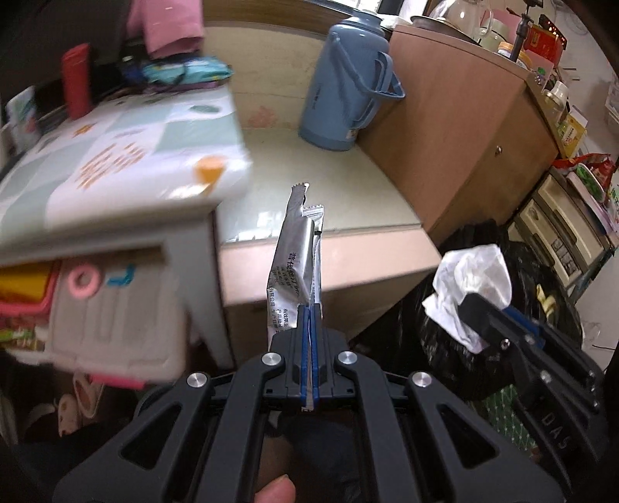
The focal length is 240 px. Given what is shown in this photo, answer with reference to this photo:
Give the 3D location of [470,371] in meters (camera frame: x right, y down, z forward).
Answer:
(0.365, 0.267, 0.391)

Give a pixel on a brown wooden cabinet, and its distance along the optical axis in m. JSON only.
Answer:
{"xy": [457, 135], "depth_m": 0.344}

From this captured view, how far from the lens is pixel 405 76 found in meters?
0.417

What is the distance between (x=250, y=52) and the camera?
0.417m

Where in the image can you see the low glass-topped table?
(348, 185)

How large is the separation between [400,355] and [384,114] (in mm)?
641

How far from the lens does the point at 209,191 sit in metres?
0.168

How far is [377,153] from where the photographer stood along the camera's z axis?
573 millimetres

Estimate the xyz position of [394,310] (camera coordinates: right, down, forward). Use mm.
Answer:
(236, 158, 605)

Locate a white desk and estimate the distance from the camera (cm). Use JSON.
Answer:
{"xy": [115, 174], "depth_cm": 15.1}

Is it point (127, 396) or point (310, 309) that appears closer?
point (310, 309)

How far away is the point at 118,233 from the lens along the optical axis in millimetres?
168

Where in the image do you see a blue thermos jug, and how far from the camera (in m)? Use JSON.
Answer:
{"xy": [344, 85], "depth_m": 0.422}

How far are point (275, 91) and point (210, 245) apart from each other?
1.699 ft

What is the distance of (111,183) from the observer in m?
0.141

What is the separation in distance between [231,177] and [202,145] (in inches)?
2.90

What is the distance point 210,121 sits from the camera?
252mm

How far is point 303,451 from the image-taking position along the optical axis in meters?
0.392

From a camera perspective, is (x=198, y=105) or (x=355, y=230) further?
(x=355, y=230)

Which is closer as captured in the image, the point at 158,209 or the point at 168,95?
the point at 158,209

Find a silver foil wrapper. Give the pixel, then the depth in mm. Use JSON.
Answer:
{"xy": [293, 255], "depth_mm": 129}

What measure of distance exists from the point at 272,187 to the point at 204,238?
0.226m
